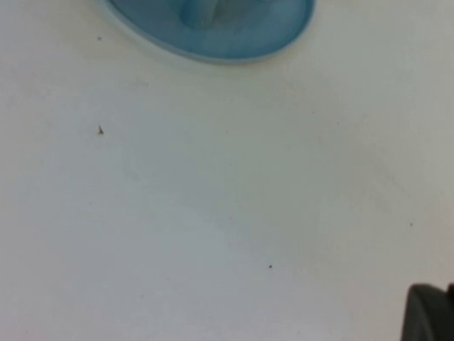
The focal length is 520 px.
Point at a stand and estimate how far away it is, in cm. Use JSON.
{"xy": [221, 34], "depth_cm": 40.0}
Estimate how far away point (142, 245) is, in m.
0.314
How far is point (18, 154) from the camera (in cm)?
31.4
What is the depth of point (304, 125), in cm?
39.2
